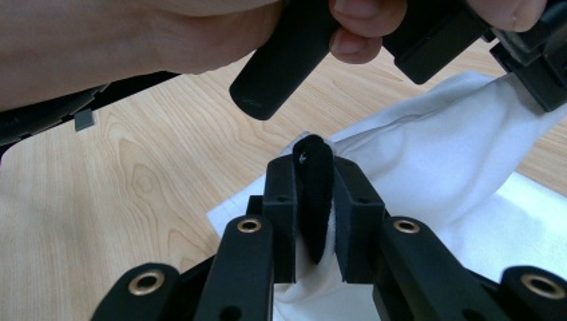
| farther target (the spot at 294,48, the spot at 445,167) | spot at 445,167 |
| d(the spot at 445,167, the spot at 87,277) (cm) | 23 |
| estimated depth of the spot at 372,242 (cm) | 8 |
